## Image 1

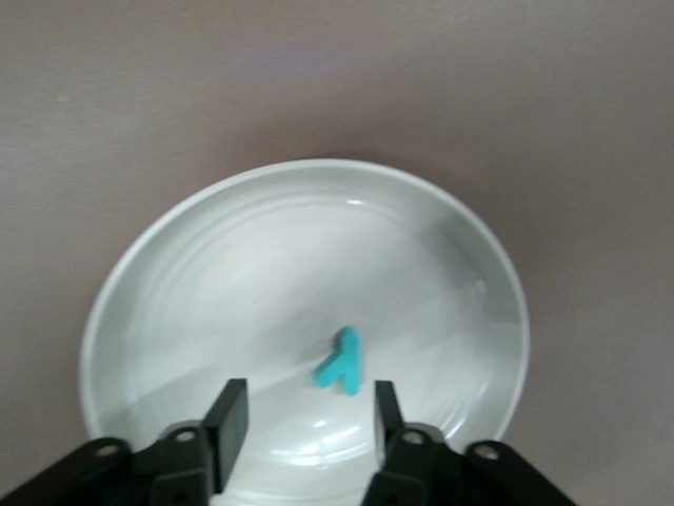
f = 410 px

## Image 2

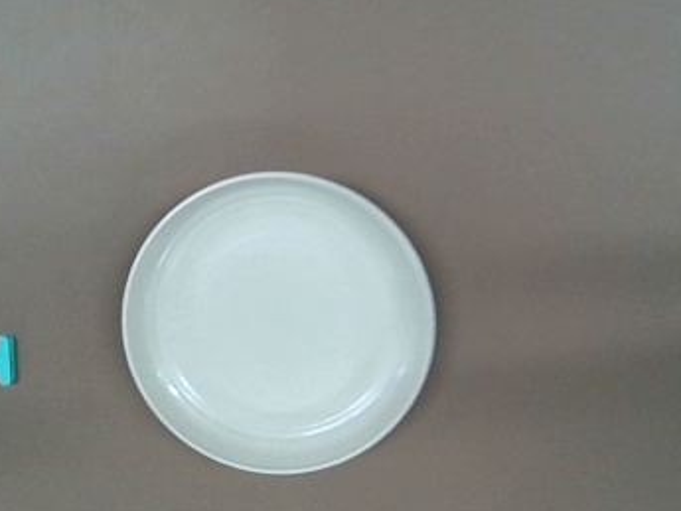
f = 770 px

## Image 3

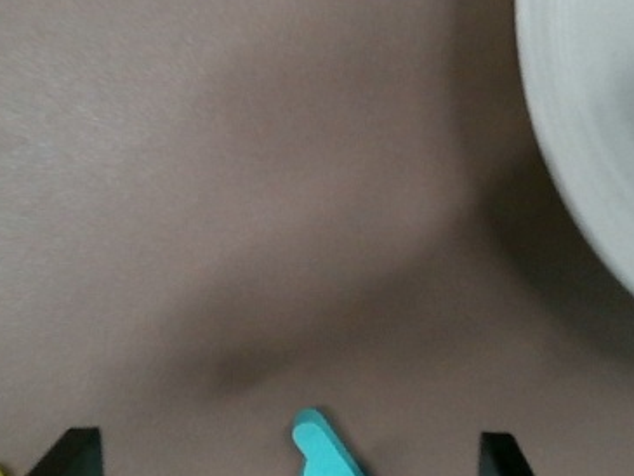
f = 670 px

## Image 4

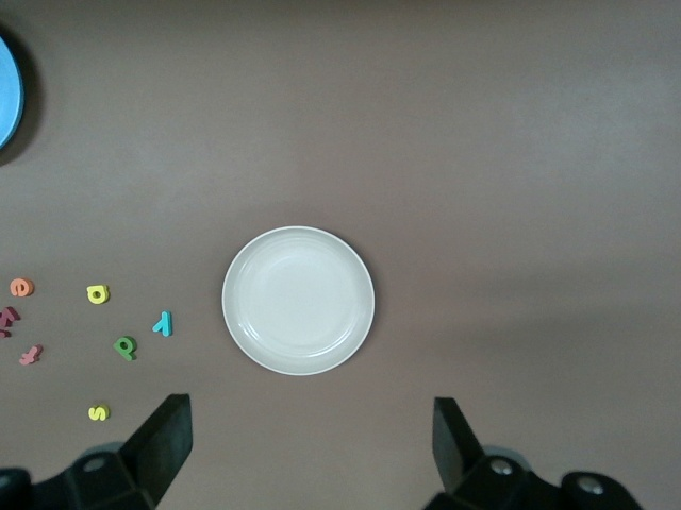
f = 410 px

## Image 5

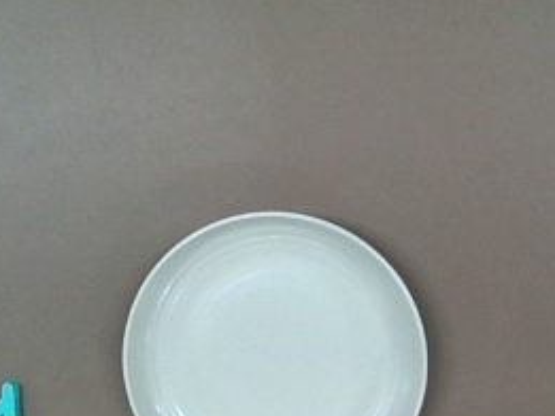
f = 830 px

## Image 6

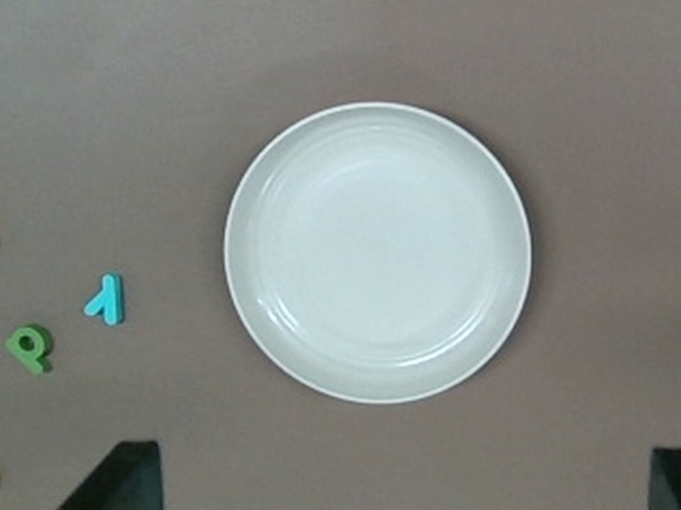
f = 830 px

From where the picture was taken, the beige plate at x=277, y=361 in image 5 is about 549 mm away.
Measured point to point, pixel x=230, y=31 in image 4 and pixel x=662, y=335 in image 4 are 692 mm apart.
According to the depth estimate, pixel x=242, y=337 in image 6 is 595 mm from the camera.
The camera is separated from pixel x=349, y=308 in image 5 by 540 mm.
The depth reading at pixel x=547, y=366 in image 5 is 528 mm.
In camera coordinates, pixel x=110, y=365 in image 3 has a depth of 191 mm.
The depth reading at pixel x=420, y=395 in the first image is 217 mm.
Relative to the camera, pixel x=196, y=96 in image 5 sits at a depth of 554 mm.
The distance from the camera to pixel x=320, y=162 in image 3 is 178 mm.
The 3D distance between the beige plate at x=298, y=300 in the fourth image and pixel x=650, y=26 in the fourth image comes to 557 mm.
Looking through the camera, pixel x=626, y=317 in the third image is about 187 mm away.
